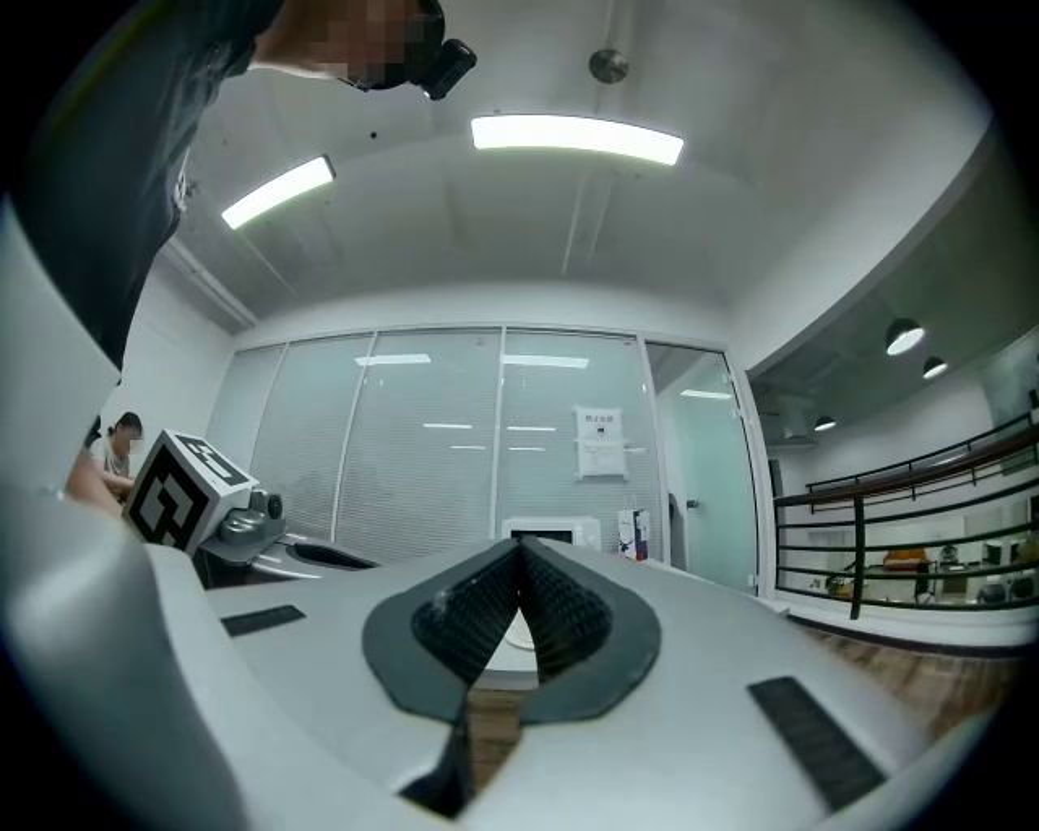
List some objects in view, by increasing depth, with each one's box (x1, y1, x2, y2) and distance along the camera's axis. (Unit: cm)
white microwave: [502, 516, 601, 550], 96.7 cm
white paper notice: [578, 440, 627, 477], 151.6 cm
white paper notice: [575, 407, 623, 441], 159.4 cm
glass door: [648, 342, 758, 594], 189.6 cm

